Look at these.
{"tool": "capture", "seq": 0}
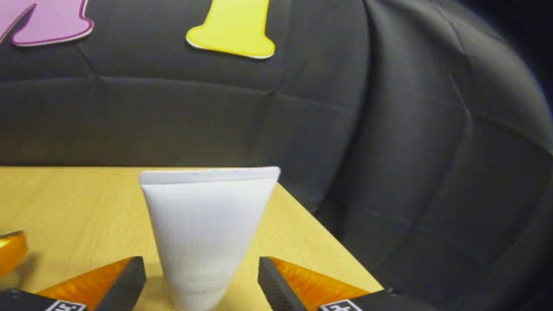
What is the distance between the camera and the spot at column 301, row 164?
607 mm.
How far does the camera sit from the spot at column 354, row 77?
531 mm.
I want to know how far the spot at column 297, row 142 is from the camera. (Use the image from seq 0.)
557 mm.
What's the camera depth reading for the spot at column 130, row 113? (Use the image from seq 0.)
348 mm.
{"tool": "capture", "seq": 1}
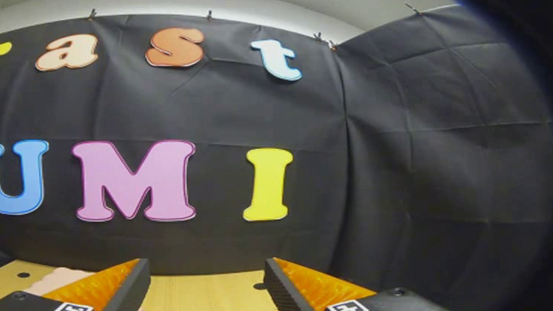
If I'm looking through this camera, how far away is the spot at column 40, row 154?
402 mm.
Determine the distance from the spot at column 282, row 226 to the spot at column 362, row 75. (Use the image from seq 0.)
492 mm.
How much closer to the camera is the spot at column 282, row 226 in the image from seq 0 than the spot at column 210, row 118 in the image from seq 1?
302 mm.
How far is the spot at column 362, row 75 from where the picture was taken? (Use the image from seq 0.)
542 mm.
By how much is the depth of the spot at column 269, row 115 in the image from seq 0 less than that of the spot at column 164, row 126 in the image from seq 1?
114 mm.
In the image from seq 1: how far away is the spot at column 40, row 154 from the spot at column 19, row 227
313 mm.
